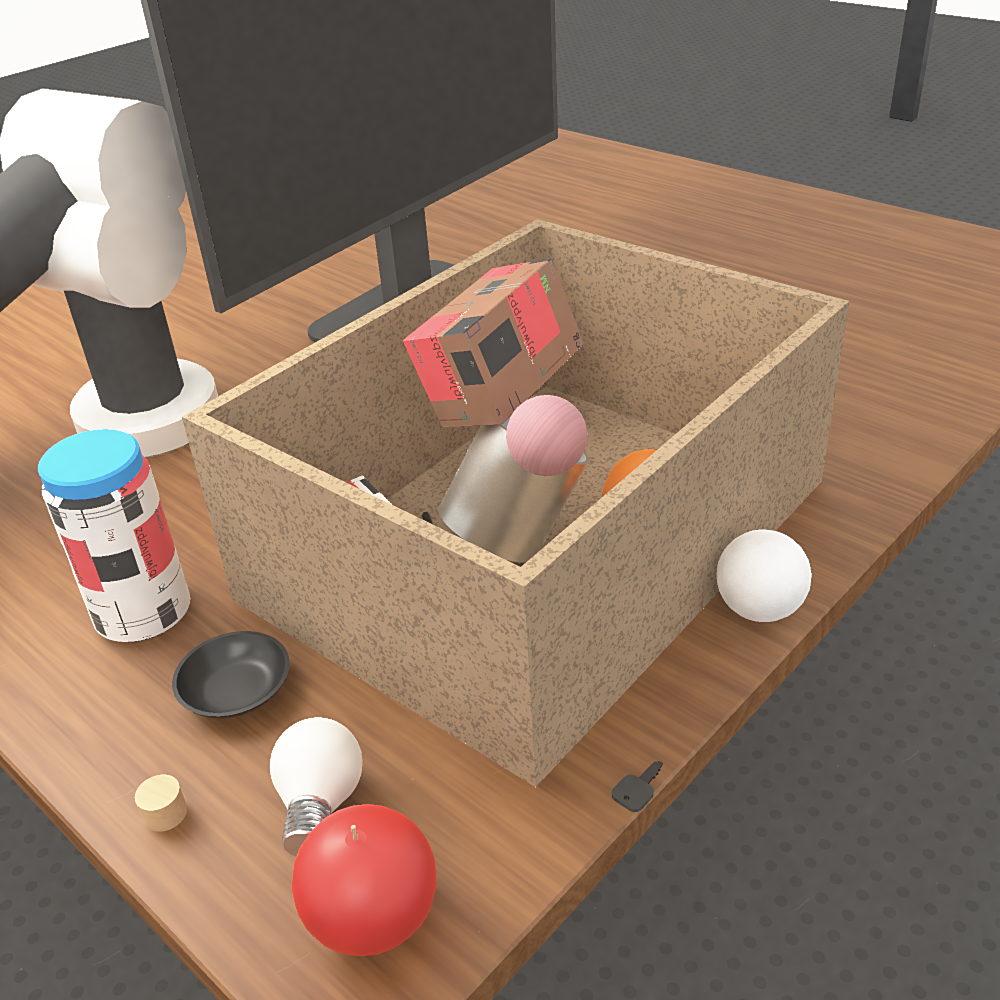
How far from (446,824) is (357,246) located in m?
0.892

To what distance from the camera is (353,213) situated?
105.9 centimetres

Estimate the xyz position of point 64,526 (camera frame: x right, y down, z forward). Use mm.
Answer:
(-300, 18, 740)

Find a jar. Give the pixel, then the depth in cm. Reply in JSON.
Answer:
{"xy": [114, 534], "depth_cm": 74.3}

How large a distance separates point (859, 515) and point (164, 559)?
0.549m

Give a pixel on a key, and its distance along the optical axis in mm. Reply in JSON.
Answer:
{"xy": [636, 789], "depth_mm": 672}

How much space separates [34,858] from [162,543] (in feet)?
2.916

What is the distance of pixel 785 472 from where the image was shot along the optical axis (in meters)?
0.840

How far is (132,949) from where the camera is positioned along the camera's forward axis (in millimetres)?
1330

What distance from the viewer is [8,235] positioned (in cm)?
87.4

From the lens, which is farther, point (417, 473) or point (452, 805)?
point (417, 473)

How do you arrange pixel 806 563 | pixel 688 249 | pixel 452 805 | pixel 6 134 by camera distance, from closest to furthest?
pixel 452 805, pixel 806 563, pixel 6 134, pixel 688 249

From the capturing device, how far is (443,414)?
2.651 ft

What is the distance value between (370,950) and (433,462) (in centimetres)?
48.0

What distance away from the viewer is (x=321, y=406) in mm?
826

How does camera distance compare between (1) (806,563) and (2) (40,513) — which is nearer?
(1) (806,563)

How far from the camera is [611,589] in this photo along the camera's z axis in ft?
2.185

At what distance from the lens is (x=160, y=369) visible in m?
0.998

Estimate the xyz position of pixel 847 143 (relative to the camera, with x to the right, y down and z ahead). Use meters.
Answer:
(1.107, -1.136, 3.423)
